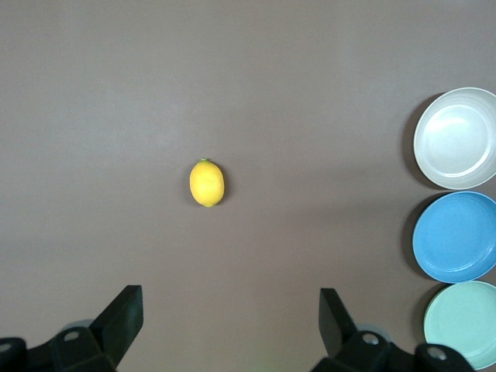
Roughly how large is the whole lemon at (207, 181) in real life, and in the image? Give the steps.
Actual span ≈ 8.5 cm
Edges: (207, 160), (207, 206)
Apparent span = 206 - 160 = 46 px
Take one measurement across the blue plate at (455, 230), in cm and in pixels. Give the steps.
Actual span ≈ 18.5 cm
Edges: (454, 192), (454, 282)
Apparent span = 282 - 192 = 90 px
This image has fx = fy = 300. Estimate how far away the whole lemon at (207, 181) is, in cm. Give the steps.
Distance from the camera = focal length × actual span / apparent span = 300 × 8.5 / 46 = 55.4 cm
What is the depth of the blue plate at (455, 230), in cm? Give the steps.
Distance from the camera = focal length × actual span / apparent span = 300 × 18.5 / 90 = 61.7 cm
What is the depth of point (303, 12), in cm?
53.6
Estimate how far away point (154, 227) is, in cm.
59.0
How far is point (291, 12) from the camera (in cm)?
53.5
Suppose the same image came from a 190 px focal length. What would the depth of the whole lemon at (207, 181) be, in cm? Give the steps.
Distance from the camera = focal length × actual span / apparent span = 190 × 8.5 / 46 = 35.1 cm
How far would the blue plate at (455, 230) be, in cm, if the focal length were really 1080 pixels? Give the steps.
Distance from the camera = focal length × actual span / apparent span = 1080 × 18.5 / 90 = 222.0 cm
